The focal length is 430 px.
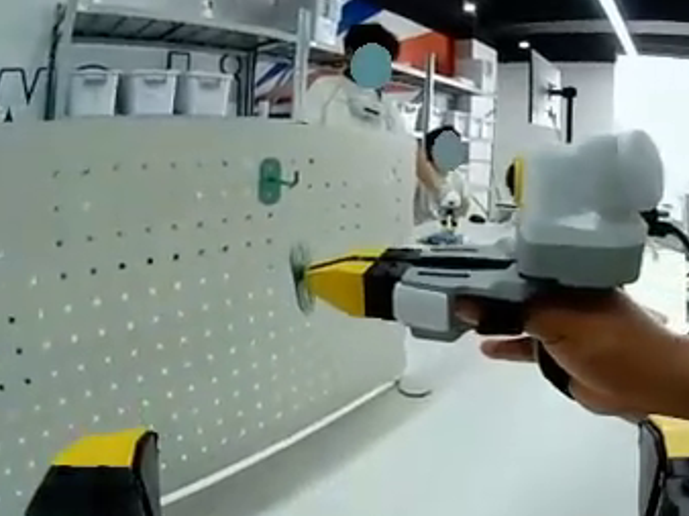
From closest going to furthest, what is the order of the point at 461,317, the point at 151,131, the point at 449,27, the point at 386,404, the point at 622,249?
the point at 622,249 < the point at 461,317 < the point at 151,131 < the point at 386,404 < the point at 449,27

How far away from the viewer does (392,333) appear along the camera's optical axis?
618 millimetres

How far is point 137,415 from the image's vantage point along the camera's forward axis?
34.6 centimetres

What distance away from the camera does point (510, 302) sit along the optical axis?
0.610 ft

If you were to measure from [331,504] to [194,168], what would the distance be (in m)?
0.352

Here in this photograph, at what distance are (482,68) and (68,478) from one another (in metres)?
5.270

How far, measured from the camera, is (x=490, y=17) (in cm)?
443.2

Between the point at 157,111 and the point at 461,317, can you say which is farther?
the point at 157,111

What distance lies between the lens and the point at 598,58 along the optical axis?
14.692 feet

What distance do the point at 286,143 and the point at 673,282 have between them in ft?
4.201

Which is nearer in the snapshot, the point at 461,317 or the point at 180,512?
the point at 461,317

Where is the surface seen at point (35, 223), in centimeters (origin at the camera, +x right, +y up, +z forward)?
(-23.0, 2.1, 25.8)

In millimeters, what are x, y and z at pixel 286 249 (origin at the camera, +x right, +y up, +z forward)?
(-60, 8, 444)

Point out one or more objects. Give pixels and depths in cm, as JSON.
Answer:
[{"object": "green hook", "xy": [302, 278], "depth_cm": 26.2}]

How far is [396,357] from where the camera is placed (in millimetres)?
640

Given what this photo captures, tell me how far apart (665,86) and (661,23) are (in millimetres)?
1044

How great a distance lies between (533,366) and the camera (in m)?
0.673

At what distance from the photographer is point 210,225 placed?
373mm
